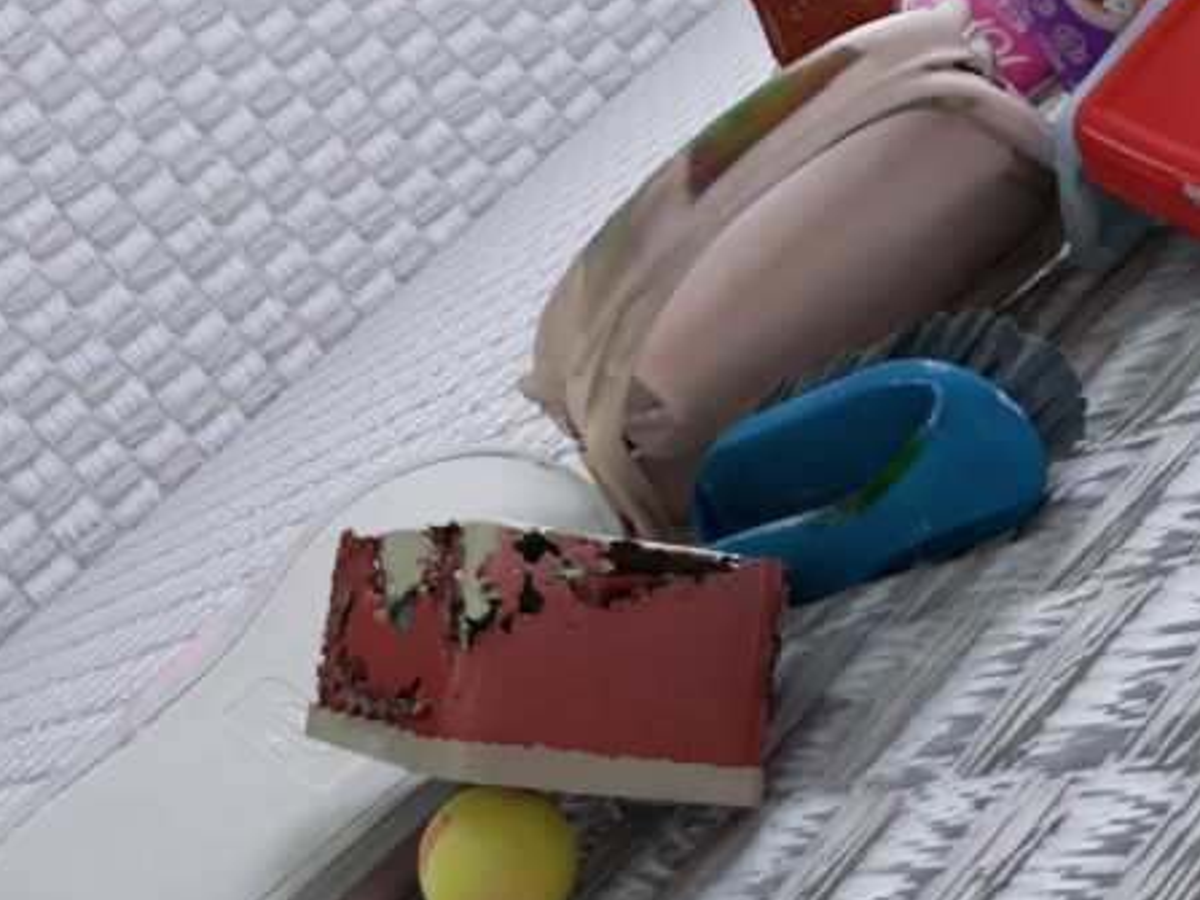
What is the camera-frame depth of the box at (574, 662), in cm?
64.5
